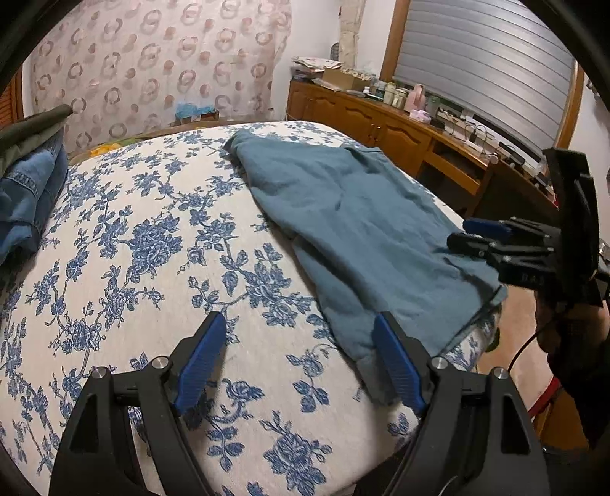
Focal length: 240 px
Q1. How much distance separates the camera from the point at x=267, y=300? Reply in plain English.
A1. Depth: 147 mm.

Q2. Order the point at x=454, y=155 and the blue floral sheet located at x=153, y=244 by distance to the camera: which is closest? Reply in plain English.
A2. The blue floral sheet located at x=153, y=244 is nearer the lens.

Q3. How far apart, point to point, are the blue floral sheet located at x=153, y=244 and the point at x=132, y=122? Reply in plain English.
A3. ~1980 mm

